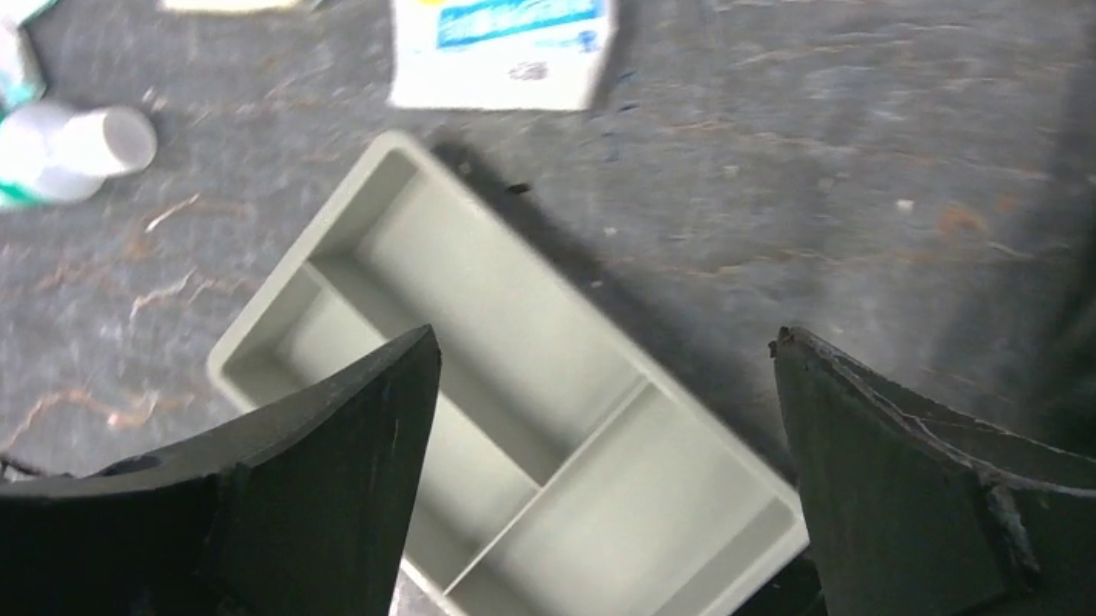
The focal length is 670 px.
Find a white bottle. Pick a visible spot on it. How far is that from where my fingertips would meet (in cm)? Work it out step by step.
Where the fingertips would meet: at (604, 340), depth ~ 15.0 cm
White bottle: at (50, 148), depth ~ 29.4 cm
Forward = object depth - fingertip depth = 29.4 - 15.0 = 14.4 cm
Right of the fingertips ~ -24.9 cm
Down from the fingertips ~ -6.9 cm
Total distance = sqrt(forward**2 + right**2 + down**2) = sqrt(14.4**2 + (-24.9)**2 + (-6.9)**2) = 29.6 cm
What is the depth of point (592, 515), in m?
0.303
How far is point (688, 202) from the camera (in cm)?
28.8
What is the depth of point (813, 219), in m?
0.280
